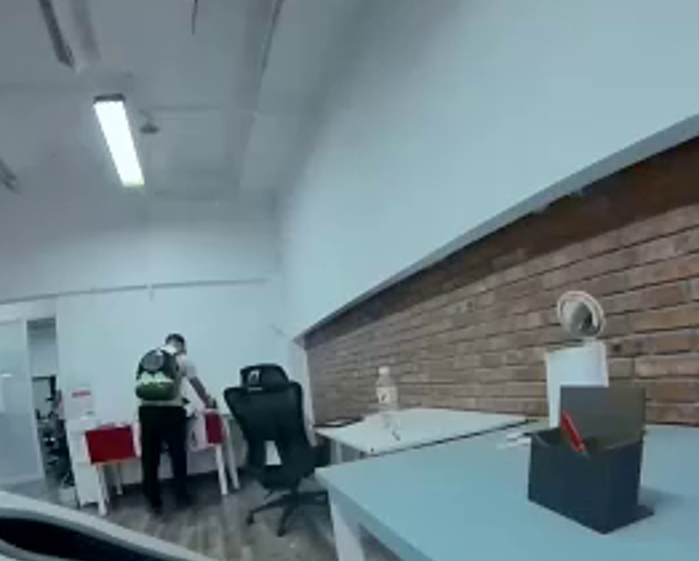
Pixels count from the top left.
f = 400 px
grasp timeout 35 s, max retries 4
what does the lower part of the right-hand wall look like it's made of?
It looks like brick.
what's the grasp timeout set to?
35 s
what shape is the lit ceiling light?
long rectangle
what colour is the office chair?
The office chair is black.
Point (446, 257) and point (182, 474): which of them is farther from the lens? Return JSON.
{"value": "point (182, 474)"}
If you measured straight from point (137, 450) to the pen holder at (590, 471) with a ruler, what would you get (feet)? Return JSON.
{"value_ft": 12.2}
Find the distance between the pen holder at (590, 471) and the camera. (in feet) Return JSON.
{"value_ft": 1.2}
